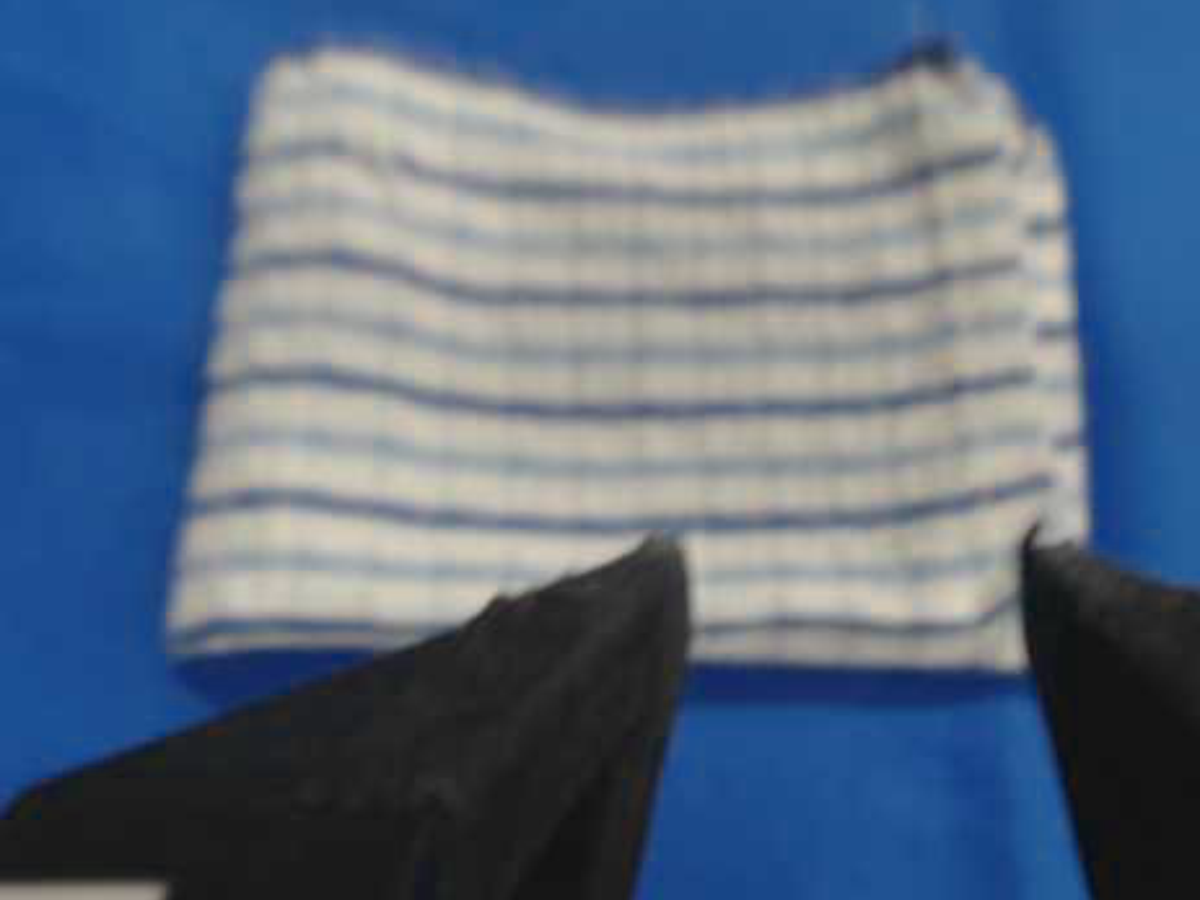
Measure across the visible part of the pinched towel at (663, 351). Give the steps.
Physical size ~ 18.4 cm
Edge pixels: (213, 343), (1076, 360)
Size in the image = sqrt((1076 - 213)**2 + (360 - 343)**2) = 863 px
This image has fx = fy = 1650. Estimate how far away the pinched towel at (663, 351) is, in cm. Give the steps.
Distance from the camera = focal length * physical size / size in the image = 1650 * 18.4 / 863 = 35.2 cm
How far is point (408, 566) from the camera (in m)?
0.334
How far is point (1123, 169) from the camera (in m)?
0.388
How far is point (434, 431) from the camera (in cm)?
34.5
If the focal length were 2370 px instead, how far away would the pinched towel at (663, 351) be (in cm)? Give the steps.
Distance from the camera = focal length * physical size / size in the image = 2370 * 18.4 / 863 = 50.5 cm
